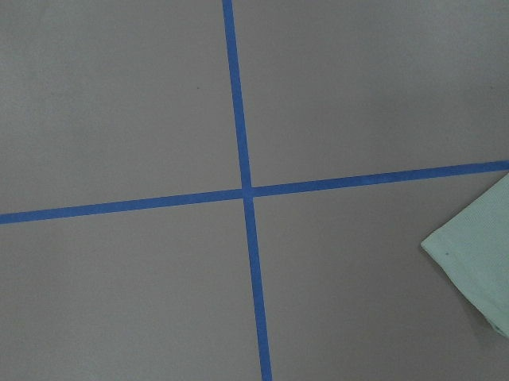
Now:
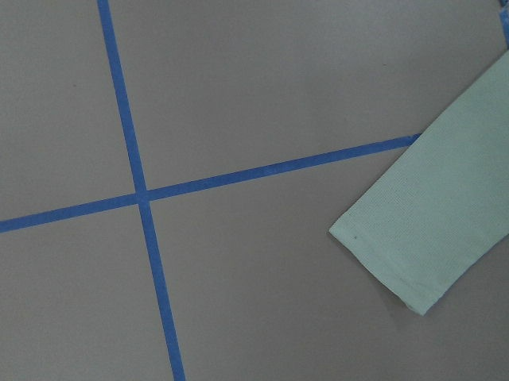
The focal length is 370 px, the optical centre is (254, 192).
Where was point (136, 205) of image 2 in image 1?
[241, 200]
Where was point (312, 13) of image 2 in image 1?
[423, 33]
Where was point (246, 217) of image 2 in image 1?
[340, 222]
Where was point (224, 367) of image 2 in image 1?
[307, 359]
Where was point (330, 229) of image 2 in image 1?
[422, 243]
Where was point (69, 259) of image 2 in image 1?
[179, 242]
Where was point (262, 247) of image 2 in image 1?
[353, 252]
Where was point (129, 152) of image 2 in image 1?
[239, 151]
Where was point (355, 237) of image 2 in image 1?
[447, 254]
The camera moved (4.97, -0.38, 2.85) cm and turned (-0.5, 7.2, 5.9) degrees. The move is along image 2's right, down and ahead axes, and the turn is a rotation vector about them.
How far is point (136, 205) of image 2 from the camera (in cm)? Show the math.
Match in image 1: (241, 200)
Lens distortion: small
With the camera's turn undone = (241, 200) rotated by (0.5, -7.2, -5.9) degrees = (195, 201)
Parallax in x = 195 − 136 = 59 px
Pixels from centre = 195 − 254 = -59 px
Depth = (focal length × move right − pixels from centre × move ahead) / parallax = (370 × 4.97 − (-59) × 2.85) / 59 = (1838.9 − (-168.15)) / 59 = 2007.05 / 59 = 34.0 cm
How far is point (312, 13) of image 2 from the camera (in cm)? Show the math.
Match in image 1: (423, 33)
Lens distortion: small
With the camera's turn undone = (423, 33) rotated by (0.5, -7.2, -5.9) degrees = (354, 23)
Parallax in x = 354 − 312 = 42 px
Pixels from centre = 354 − 254 = 100 px
Depth = (focal length × move right − pixels from centre × move ahead) / parallax = (370 × 4.97 − 100 × 2.85) / 42 = (1838.9 − 285) / 42 = 1553.9 / 42 = 37.0 cm
